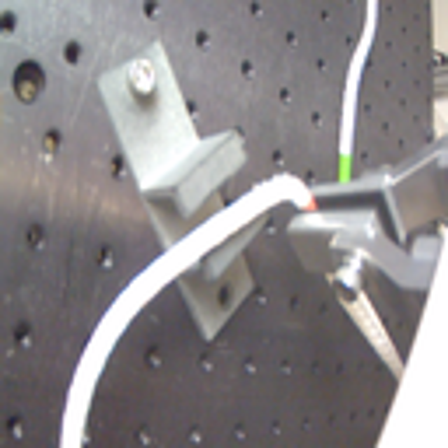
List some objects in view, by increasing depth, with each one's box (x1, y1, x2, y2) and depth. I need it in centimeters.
- grey metal bracket: [98, 42, 262, 340], 11.7 cm
- silver screw: [130, 60, 154, 98], 12.2 cm

